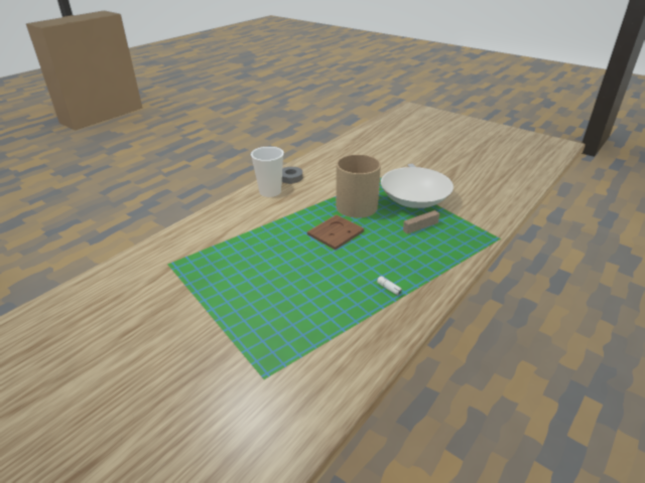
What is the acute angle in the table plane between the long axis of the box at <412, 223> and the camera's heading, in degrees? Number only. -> 61
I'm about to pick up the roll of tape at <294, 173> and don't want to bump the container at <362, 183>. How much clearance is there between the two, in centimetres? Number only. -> 14
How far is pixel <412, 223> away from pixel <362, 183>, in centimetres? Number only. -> 14
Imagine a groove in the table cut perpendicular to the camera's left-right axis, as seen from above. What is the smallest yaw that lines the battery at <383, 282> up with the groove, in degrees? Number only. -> 43
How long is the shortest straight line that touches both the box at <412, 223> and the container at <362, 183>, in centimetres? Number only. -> 9
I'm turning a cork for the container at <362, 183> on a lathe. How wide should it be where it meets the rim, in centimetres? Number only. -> 10
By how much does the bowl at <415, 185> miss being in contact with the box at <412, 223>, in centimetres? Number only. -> 2
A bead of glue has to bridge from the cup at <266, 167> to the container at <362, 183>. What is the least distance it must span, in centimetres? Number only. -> 14
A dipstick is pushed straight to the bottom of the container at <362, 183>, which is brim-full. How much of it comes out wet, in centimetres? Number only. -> 11
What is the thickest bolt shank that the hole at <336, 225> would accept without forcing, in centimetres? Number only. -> 3
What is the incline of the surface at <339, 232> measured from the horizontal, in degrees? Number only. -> 5
